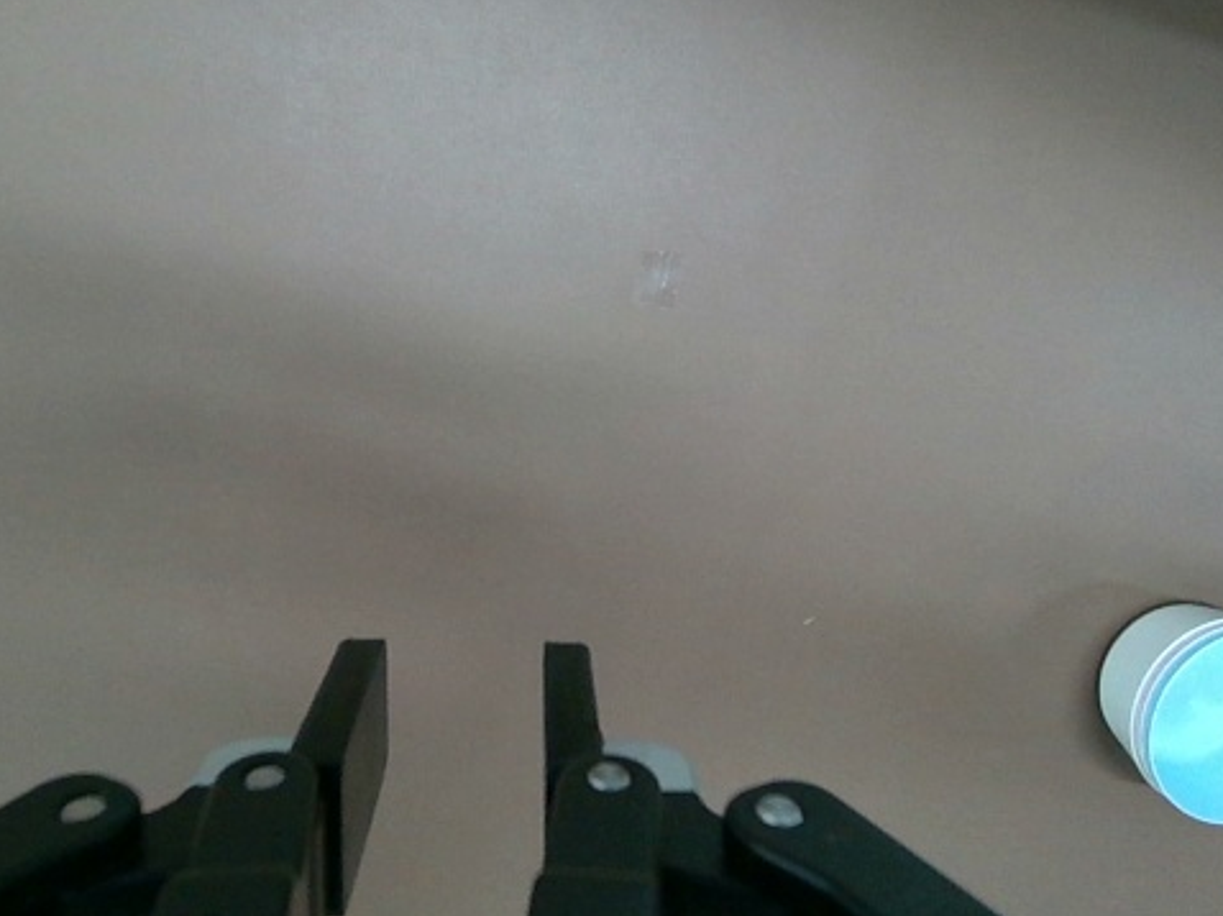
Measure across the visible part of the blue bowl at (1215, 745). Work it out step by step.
Actual size ~ 11.5 cm
Endpoints: (1215, 610), (1215, 825)
Apparent size = 825 - 610 = 215 px
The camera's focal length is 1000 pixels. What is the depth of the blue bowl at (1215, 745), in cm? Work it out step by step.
Distance = focal length * actual size / apparent size = 1000 * 11.5 / 215 = 53.5 cm
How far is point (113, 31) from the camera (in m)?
0.48
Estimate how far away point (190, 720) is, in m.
0.54
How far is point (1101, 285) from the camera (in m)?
0.56
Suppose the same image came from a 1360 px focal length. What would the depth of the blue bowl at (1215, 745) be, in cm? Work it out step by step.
Distance = focal length * actual size / apparent size = 1360 * 11.5 / 215 = 72.7 cm
